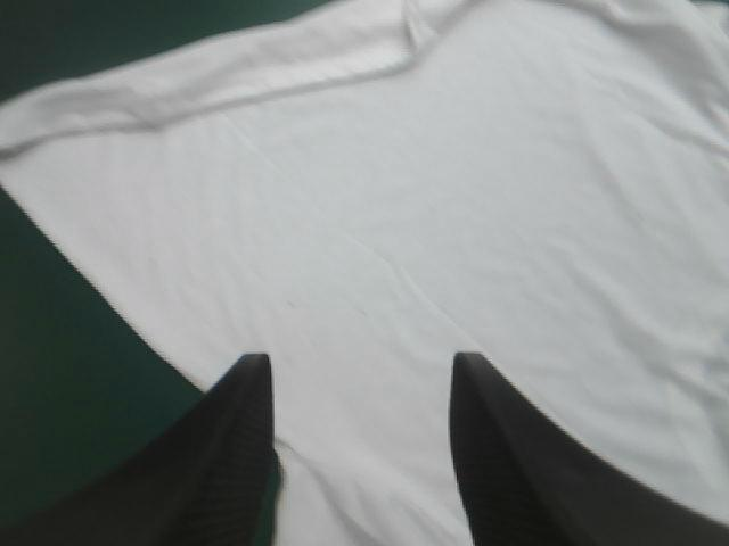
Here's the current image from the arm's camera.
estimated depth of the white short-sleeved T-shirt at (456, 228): 42.9 centimeters
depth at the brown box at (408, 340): Brown box not visible
